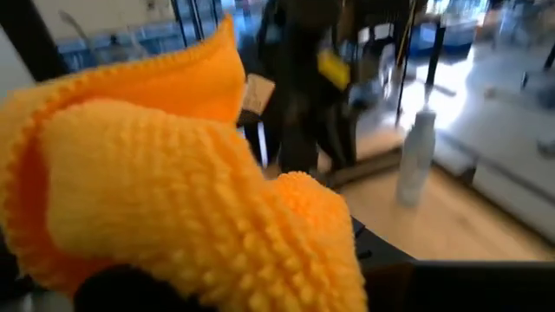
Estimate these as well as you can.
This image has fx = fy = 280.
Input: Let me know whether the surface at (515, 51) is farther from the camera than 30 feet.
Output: no
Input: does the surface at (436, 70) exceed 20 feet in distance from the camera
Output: no
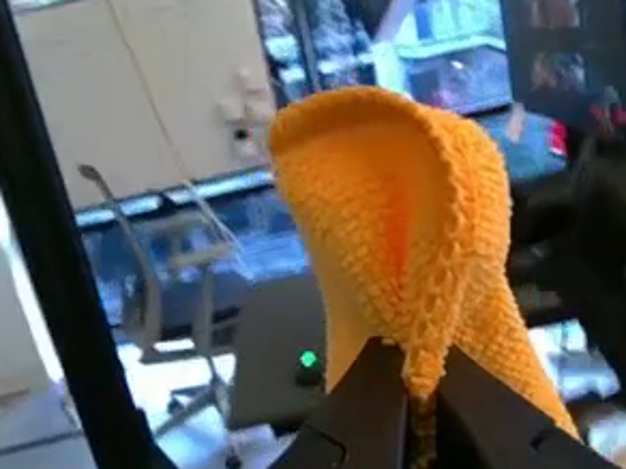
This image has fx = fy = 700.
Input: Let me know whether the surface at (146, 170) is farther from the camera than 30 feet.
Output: no
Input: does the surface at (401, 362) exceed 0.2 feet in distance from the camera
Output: yes
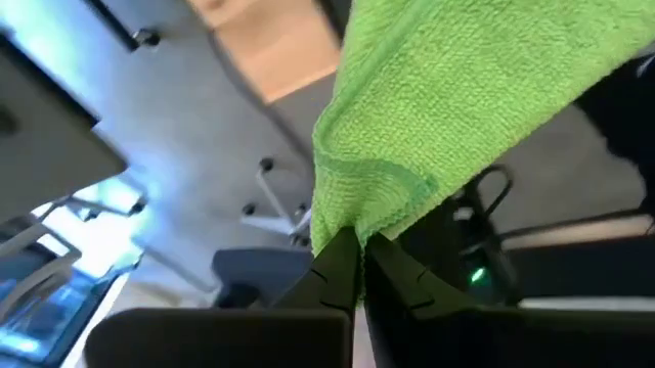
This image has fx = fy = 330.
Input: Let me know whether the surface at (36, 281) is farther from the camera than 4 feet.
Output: yes
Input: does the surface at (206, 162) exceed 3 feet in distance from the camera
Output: yes
